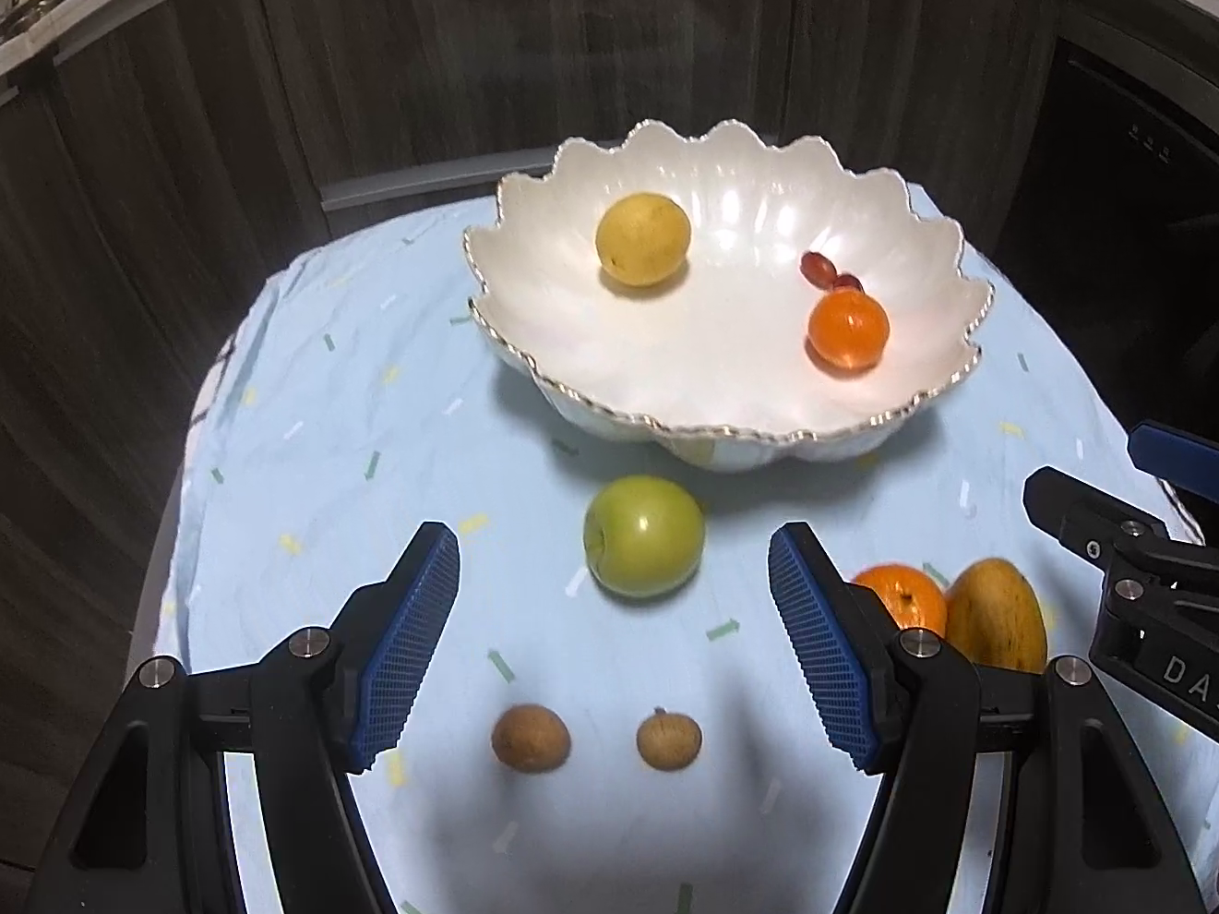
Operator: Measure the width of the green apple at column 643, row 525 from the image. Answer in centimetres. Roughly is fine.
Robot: 5 cm
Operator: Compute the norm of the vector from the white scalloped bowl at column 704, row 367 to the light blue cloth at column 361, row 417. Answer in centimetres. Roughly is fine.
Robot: 19 cm
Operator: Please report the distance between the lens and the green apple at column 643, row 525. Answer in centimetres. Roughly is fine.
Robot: 20 cm
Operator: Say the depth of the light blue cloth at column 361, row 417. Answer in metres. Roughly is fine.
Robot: 0.29 m
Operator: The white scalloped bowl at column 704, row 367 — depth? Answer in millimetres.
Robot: 302 mm
